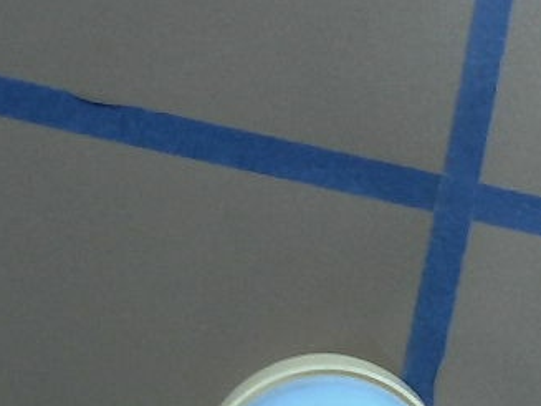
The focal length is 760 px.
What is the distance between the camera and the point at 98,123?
7.76 inches

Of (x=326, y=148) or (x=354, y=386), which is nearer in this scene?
(x=354, y=386)

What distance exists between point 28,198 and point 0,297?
26mm

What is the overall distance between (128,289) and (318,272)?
49mm

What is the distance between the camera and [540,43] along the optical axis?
0.198 m

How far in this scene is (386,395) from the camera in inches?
6.72

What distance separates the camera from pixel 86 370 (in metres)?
0.196

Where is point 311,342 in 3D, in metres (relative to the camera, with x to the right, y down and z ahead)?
(0.011, 0.035, 0.196)

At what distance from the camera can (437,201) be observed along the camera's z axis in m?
0.197

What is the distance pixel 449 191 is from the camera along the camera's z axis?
0.197 metres

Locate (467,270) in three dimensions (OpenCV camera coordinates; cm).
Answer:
(5.1, 1.8, 19.6)

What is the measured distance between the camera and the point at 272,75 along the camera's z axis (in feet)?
0.649

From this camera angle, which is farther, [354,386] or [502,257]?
[502,257]

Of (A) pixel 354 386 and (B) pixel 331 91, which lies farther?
(B) pixel 331 91

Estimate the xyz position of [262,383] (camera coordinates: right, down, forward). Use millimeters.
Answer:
(-2, 43, 183)

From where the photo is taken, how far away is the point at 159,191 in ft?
0.645

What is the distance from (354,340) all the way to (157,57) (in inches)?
3.49

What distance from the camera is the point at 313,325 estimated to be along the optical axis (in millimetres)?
196

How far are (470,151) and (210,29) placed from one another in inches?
2.94
